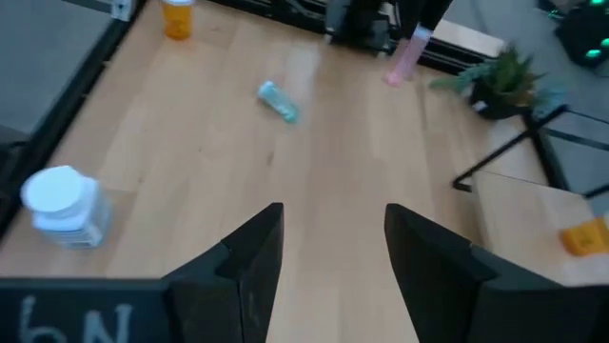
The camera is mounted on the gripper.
- Is the round white cap at x=51, y=190 leftward or rightward of the gripper?
= left
- Measured only along the gripper's pointing direction, how far away from the fingertips is the round white cap at x=51, y=190 in cm? Number only.
= 12.1
